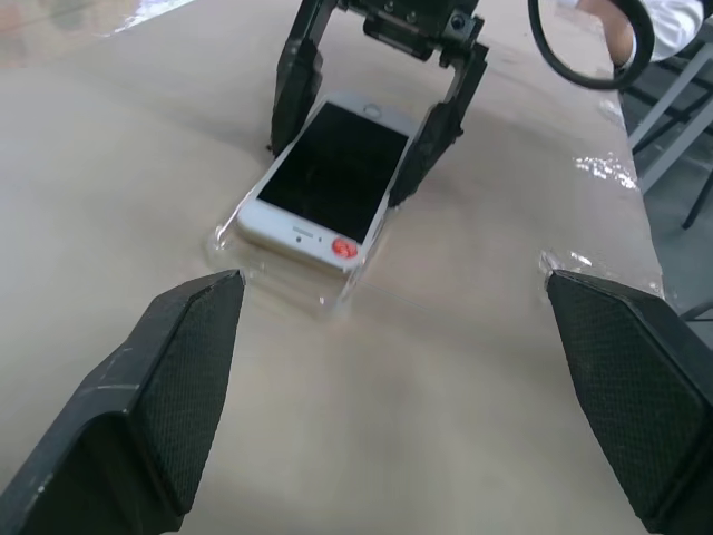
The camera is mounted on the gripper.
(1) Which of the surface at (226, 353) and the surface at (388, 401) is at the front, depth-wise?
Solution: The surface at (226, 353).
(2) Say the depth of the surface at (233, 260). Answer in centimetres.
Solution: 16.9 cm.
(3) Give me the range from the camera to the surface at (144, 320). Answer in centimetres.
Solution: 6.9 cm.
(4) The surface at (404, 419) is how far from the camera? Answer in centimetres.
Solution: 13.9 cm.
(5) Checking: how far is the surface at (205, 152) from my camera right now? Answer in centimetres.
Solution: 20.5 cm.
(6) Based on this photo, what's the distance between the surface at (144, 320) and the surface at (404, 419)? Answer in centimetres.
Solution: 9.4 cm.
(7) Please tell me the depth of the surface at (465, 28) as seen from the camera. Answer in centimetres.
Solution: 19.6 cm.
